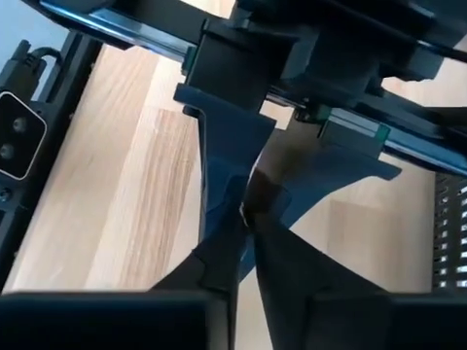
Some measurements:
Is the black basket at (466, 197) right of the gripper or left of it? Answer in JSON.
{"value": "right"}
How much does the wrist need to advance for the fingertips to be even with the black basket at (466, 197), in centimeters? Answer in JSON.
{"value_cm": 4.7}
